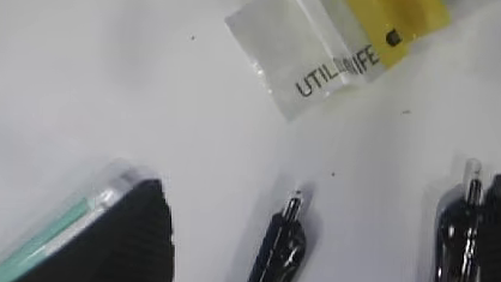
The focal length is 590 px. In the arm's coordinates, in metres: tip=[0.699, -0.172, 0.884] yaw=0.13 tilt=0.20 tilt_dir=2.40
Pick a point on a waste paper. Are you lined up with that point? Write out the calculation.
Waste paper: at (339, 21)
Where the gripper would land: (345, 91)
Error right in the image ≈ -0.002 m
Error up in the image ≈ 0.024 m
Image right, in the arm's axes = (cos(yaw), sin(yaw)) = (cos(0.13), sin(0.13)) = (0.992, 0.130)
Image up, in the arm's axes = (-sin(yaw), cos(yaw)) = (-0.130, 0.992)
Move = error right · image right + error up · image up = -0.002 · (0.992, 0.130) + 0.024 · (-0.130, 0.992) = (-0.005, 0.024) m
Goal = tip + move = (0.699, -0.172) + (-0.005, 0.024) = (0.694, -0.148) m
Distance to move = √((-0.005)² + 0.024²) = 0.025 m
Lined up (within 0.02 m)? 0.025 ≥ 0.02, so no
